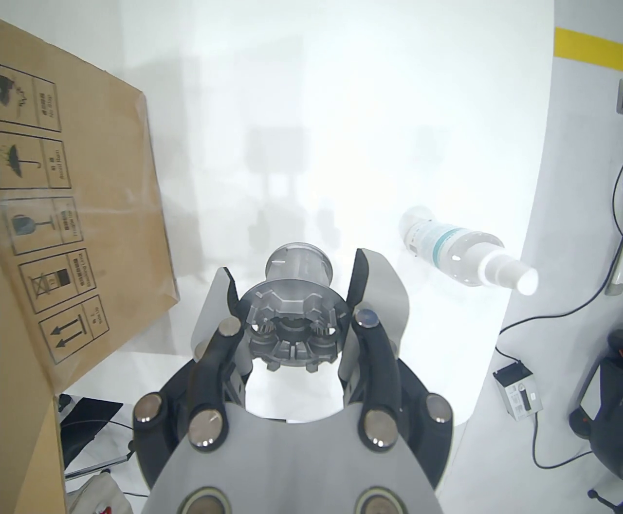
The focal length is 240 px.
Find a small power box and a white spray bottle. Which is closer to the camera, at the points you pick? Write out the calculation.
Small power box: pixel (519, 390), depth ≈ 86.5 cm
White spray bottle: pixel (457, 253), depth ≈ 16.8 cm
Depths: 16.8 < 86.5
Closer: white spray bottle
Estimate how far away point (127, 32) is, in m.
0.220
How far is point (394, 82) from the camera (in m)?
0.218
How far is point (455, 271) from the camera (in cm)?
17.2
